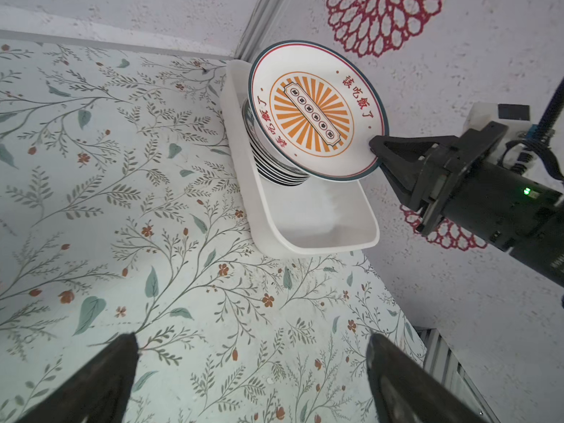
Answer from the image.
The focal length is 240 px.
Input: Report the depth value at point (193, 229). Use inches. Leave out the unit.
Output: 12.4
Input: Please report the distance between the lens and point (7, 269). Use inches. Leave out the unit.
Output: 7.4
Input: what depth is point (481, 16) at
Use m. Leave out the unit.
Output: 0.378
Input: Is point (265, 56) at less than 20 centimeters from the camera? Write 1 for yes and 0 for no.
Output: 0
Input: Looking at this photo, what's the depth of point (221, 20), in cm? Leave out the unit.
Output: 49.4
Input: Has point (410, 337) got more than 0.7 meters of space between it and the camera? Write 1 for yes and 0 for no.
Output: 0
